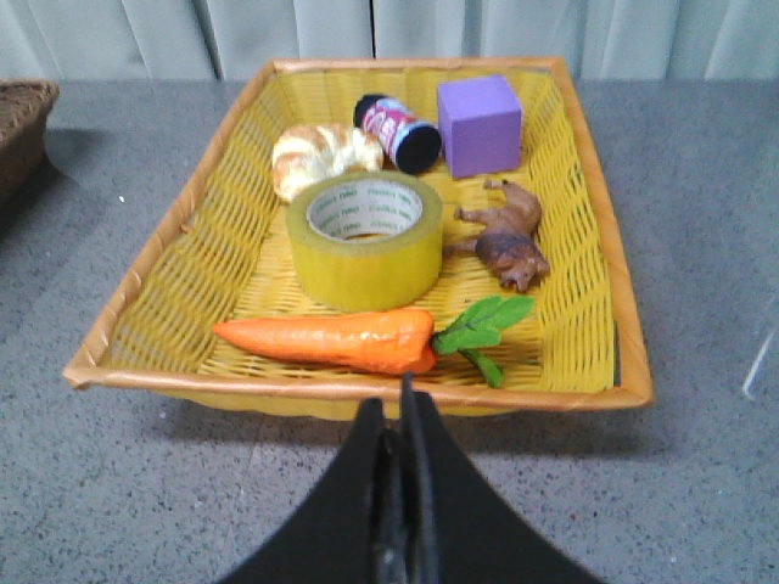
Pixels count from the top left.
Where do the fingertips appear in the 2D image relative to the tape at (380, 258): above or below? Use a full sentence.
The fingertips appear below the tape at (380, 258) in the 2D image.
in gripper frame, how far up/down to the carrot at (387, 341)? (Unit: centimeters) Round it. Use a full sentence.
The up/down offset of the carrot at (387, 341) from the tool axis, in the end effector's frame, is 8 centimeters down.
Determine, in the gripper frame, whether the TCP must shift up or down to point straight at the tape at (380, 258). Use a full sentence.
To aim directly at the tape at (380, 258), the end effector must shift, in its own frame, down.
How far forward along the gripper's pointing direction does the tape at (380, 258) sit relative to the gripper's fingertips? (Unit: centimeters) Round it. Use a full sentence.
The fingertips would come level with the tape at (380, 258) after a forward move of 26 centimeters.
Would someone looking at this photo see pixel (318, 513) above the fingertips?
No.
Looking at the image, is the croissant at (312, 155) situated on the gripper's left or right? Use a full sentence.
Horizontally, the croissant at (312, 155) is offset from the gripper to the left.
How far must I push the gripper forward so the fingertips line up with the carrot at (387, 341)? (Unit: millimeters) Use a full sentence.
The gripper's remaining advance to be level with the carrot at (387, 341) is 207 millimeters.
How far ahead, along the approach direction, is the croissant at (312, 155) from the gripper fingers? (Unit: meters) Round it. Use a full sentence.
Along the gripper's pointing direction, the croissant at (312, 155) lies ahead of the fingertips by 0.39 meters.
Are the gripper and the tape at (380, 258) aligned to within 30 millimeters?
No
